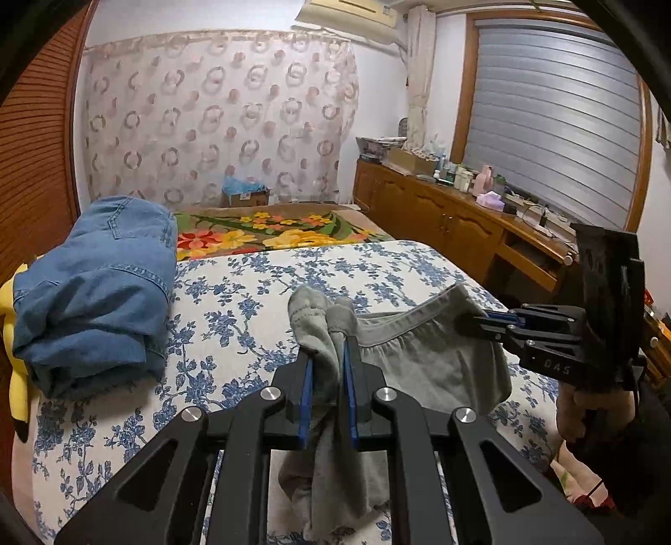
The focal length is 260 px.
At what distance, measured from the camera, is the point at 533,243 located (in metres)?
0.986

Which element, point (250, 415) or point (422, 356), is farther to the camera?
point (422, 356)

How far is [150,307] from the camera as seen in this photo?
0.191 metres

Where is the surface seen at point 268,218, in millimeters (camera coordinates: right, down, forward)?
(-321, -336, 1314)

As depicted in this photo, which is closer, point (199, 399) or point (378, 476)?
point (378, 476)

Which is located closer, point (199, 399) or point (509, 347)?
point (509, 347)

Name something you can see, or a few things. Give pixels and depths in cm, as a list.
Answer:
- bright flowered blanket (269, 233): 116.4 cm
- cardboard box (245, 197): 175.3 cm
- patterned curtain (218, 118): 153.9 cm
- wooden cabinet (440, 214): 150.9 cm
- grey pants (432, 365): 16.8 cm

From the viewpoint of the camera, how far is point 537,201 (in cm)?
123.3

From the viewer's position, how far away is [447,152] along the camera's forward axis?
1755 mm

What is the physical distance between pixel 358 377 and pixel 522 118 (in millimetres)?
2054

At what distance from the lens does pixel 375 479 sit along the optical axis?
107mm

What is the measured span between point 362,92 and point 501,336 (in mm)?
2428

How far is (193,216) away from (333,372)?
1366 mm

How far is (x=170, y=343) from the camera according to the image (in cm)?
24.5

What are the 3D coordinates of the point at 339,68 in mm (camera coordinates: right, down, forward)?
(85, -1799, 1640)

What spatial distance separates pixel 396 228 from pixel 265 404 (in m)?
1.976

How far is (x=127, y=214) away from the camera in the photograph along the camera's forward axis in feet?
0.898

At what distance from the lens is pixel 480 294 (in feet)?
1.348
